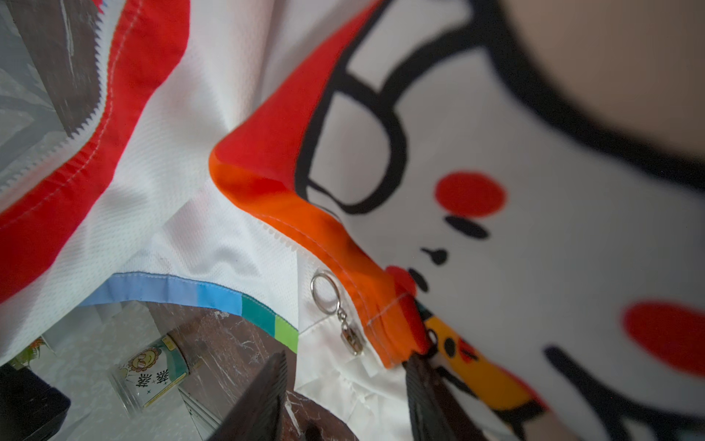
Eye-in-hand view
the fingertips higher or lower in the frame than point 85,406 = higher
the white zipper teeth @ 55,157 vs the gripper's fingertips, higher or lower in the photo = higher
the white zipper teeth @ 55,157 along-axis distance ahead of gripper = 6.6 cm
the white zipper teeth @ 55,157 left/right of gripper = left
